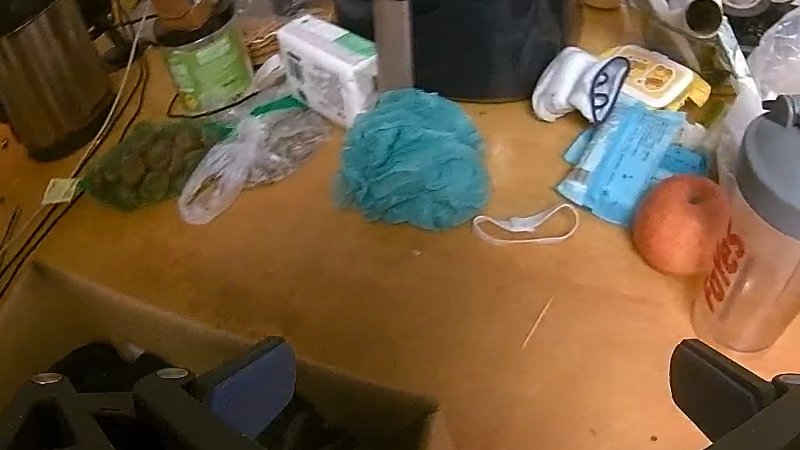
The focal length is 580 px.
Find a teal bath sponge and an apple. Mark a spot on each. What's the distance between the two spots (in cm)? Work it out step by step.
Teal bath sponge: pixel (413, 162), depth ≈ 42.7 cm
Apple: pixel (678, 228), depth ≈ 41.1 cm
Offset in the image plane ≈ 20.2 cm
Depth offset = 42.7 - 41.1 = 1.6 cm
Straight-line distance = √(offset in the image plane² + depth offset²) = √(20.2² + 1.6²) = 20.3 cm
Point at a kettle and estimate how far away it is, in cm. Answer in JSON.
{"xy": [24, 47], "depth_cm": 49.3}
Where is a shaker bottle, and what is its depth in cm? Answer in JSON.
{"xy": [793, 224], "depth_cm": 27.1}
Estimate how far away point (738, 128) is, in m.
0.454
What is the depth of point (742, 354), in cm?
38.3
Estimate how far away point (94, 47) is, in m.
0.592
